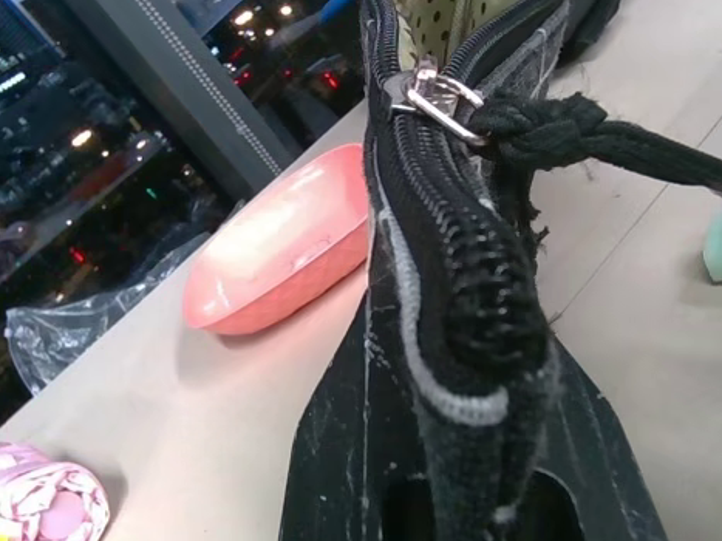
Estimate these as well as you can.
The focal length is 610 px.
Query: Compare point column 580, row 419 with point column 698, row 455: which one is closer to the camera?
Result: point column 580, row 419
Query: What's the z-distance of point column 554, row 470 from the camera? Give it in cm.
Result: 6.0
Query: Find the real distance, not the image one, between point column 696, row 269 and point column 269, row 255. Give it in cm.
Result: 30.2
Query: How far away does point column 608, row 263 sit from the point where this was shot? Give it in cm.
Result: 22.9
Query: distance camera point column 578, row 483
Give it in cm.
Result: 6.0
